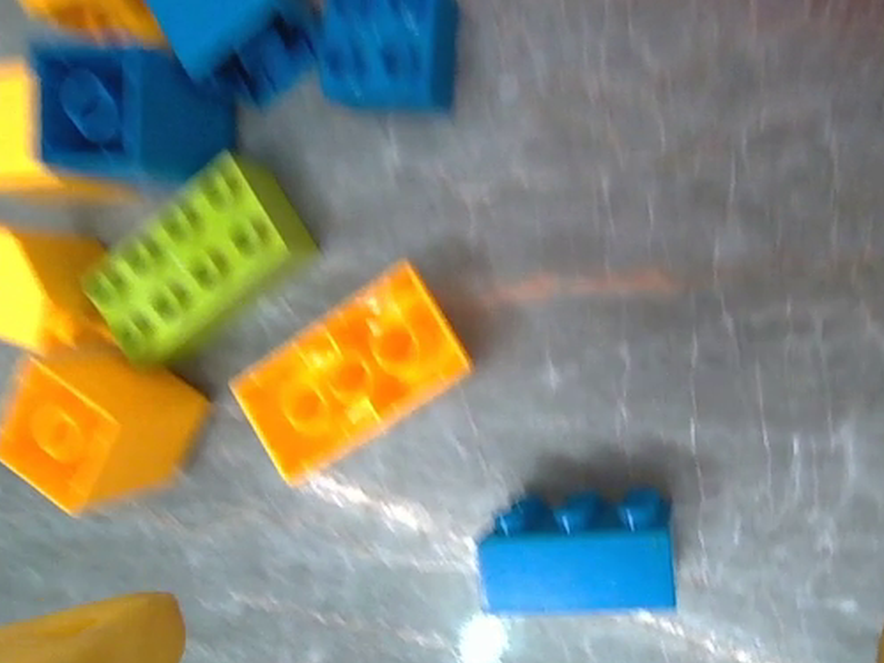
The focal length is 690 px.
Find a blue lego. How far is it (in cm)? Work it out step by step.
Pixel: (586, 556)
Opposite edges: (477, 556), (672, 548)
Apparent span = √((672 − 477)² + (556 − 548)²) = 195 px
Actual span ≈ 4.7 cm
Depth = focal length × actual span / apparent span = 690 × 4.7 / 195 = 16.6 cm
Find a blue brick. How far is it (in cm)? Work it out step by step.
Pixel: (122, 114)
Opposite edges: (128, 181), (136, 48)
Apparent span = √((136 − 128)² + (181 − 48)²) = 133 px
Actual span ≈ 3.3 cm
Depth = focal length × actual span / apparent span = 690 × 3.3 / 133 = 17.1 cm
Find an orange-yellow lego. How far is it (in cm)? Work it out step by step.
Pixel: (381, 356)
Opposite edges: (316, 323), (385, 428)
Apparent span = √((385 − 316)² + (428 − 323)²) = 126 px
Actual span ≈ 3.4 cm
Depth = focal length × actual span / apparent span = 690 × 3.4 / 126 = 18.6 cm
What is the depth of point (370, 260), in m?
0.21
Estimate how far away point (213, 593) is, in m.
0.23
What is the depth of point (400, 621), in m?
0.21
